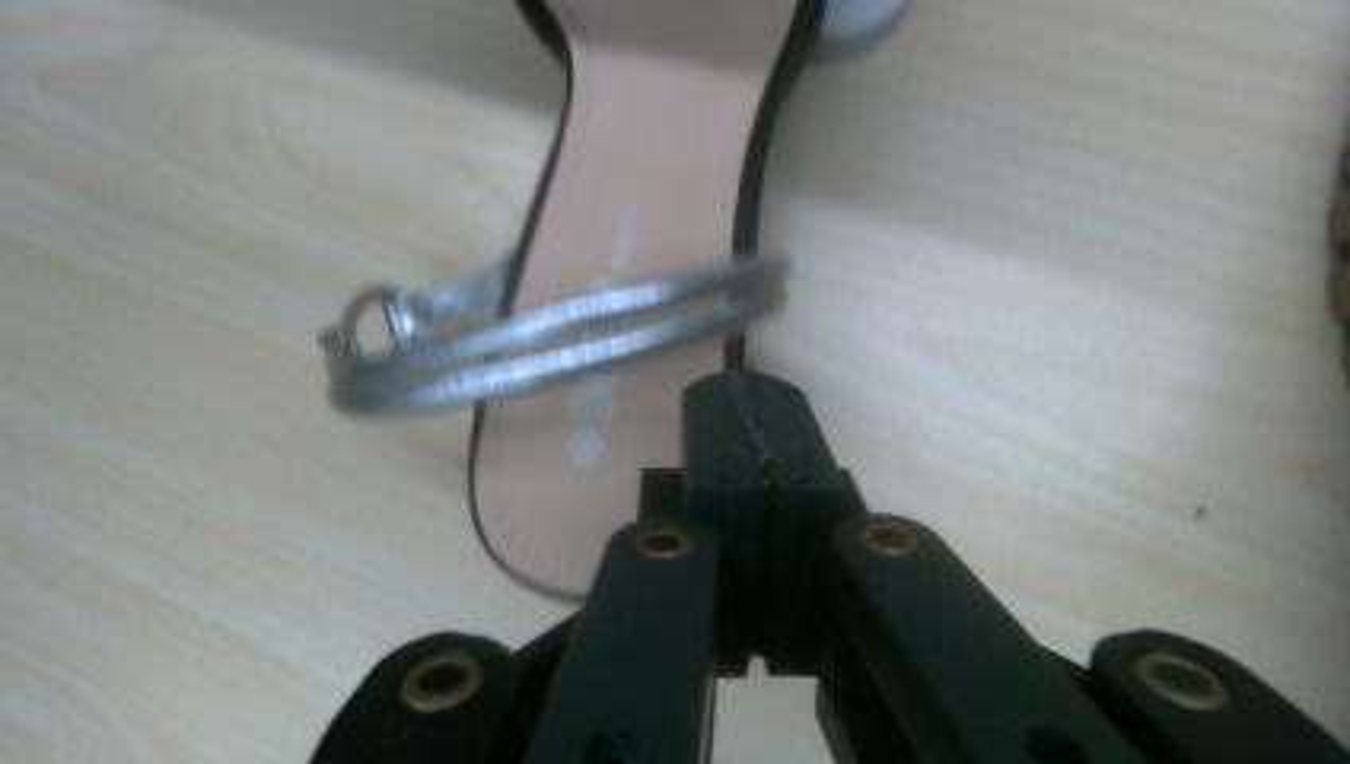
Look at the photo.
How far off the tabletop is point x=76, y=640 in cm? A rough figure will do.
0
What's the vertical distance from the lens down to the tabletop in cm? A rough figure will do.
19
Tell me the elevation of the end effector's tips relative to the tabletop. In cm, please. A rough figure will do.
8
